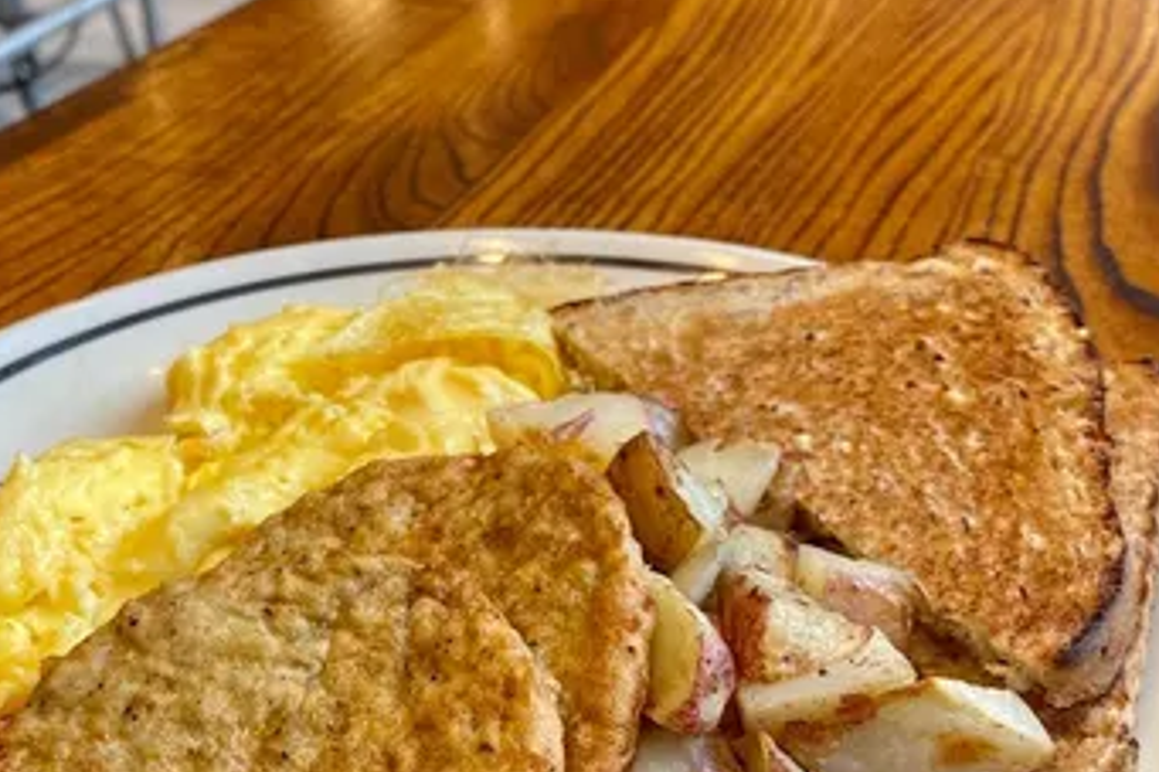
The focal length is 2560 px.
What is the depth value of the wheat toast slice @ x=915, y=433?
1: 22.4 centimetres
2: 11.4 centimetres
3: 44.1 centimetres
4: 86.8 centimetres
Answer: 3
Between the wheat toast slice @ x=915, y=433 and the scrambled egg @ x=171, y=508, how far is it?
1: 25.2 centimetres
2: 13.0 centimetres
3: 48.9 centimetres
Answer: 2
How far back from the lens is the scrambled egg @ x=171, y=508?
1: 73.0 centimetres
2: 27.4 centimetres
3: 119.0 centimetres
4: 44.7 centimetres
Answer: 4
